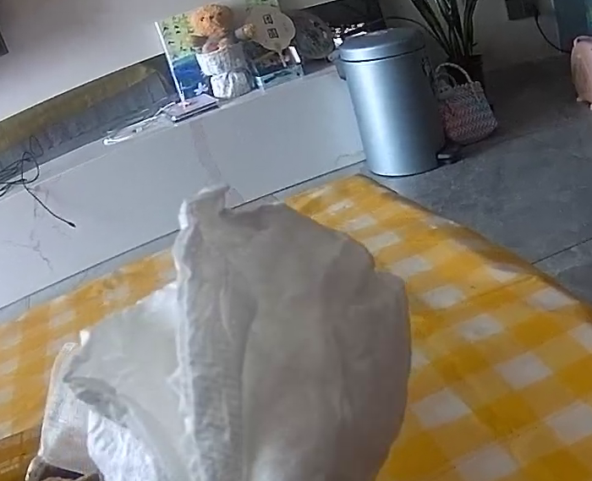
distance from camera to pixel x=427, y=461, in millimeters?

Estimated at 317 millimeters.

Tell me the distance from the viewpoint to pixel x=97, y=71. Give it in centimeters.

It's 176.8 centimeters away.

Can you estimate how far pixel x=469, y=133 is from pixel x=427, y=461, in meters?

Looks like 1.603 meters.

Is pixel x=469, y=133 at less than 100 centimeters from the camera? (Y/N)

N.

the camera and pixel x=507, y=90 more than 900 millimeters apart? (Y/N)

Y.

